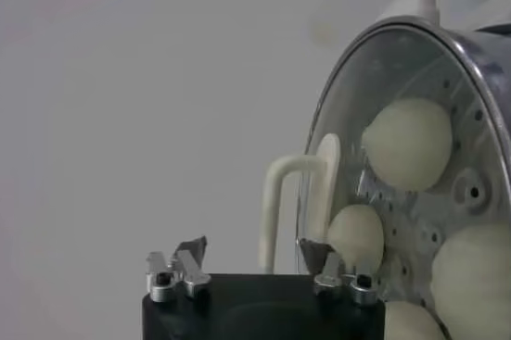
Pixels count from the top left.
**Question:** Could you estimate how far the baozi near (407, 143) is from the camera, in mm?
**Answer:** 237 millimetres.

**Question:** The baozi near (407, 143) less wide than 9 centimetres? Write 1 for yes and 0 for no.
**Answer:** 1

